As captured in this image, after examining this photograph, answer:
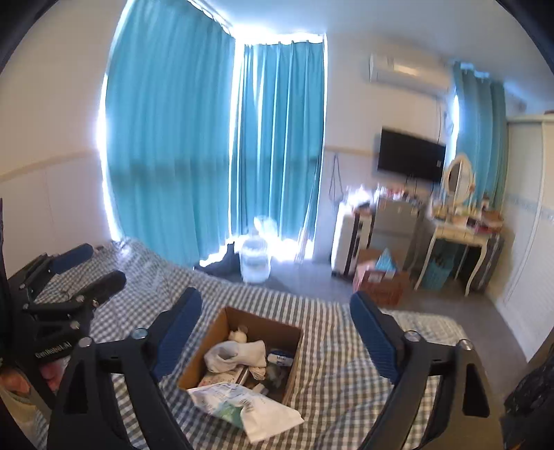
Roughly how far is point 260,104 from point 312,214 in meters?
1.314

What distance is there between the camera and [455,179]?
1.534m

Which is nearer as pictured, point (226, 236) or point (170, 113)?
point (170, 113)

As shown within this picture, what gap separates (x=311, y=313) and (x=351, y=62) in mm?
2217

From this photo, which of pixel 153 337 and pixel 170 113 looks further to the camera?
pixel 170 113

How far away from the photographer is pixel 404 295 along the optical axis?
161.7cm

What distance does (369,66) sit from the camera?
4.783 ft

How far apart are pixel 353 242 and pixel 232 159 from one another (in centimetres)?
147.6

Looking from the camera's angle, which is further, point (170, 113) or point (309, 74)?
point (309, 74)

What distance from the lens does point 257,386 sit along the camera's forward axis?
0.359 metres

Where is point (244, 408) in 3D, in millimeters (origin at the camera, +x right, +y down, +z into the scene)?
(-42, 233, 210)

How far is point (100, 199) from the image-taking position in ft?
2.496

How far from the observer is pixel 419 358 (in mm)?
59

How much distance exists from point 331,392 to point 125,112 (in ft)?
4.835

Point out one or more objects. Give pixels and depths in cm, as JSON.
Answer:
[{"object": "cardboard box", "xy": [221, 322], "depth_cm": 44.1}, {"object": "checked bed", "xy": [332, 346], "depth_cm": 47.5}, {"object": "plastic packet", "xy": [242, 405], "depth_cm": 21.4}]

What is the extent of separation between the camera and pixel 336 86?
5.479 feet

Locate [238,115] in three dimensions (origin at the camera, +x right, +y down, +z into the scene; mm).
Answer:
(-408, -1243, 2017)

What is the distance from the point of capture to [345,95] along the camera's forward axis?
66.15 inches
